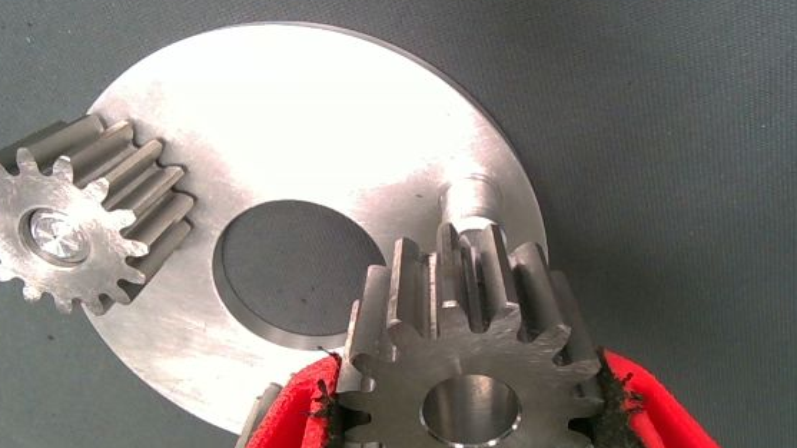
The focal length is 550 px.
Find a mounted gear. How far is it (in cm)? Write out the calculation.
Pixel: (77, 209)
Opposite edges: (7, 279), (141, 146)
Span in the image = √((141 − 7)² + (279 − 146)²) = 189 px
True span ≈ 4.3 cm
Depth = focal length × true span / span in the image = 550 × 4.3 / 189 = 12.5 cm
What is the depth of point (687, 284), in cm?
15.9
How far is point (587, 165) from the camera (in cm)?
14.3
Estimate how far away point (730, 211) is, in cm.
14.8
